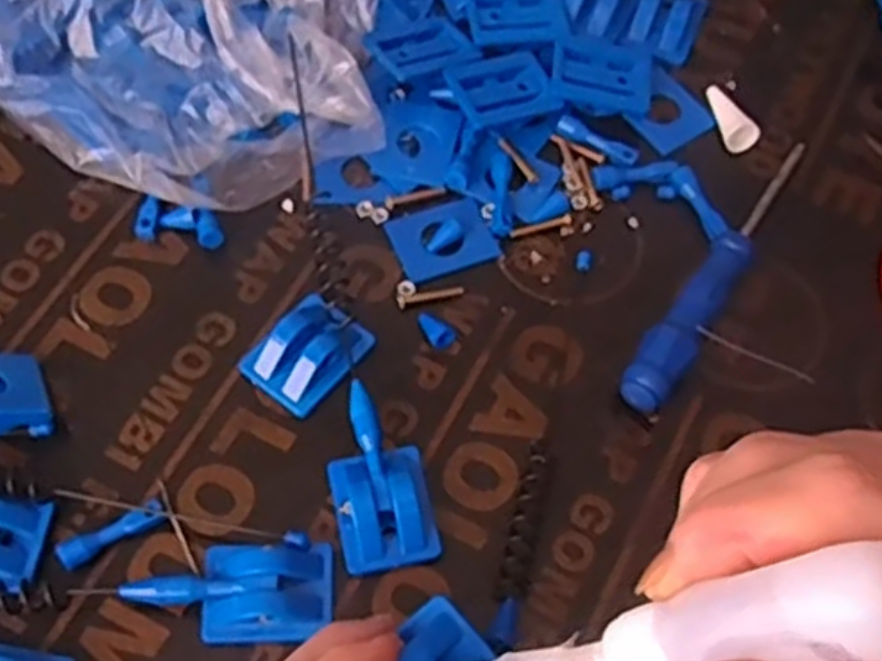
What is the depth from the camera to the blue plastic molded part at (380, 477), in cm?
35.6
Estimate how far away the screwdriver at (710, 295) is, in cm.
39.5
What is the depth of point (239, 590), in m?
0.33
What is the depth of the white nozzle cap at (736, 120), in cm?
43.3
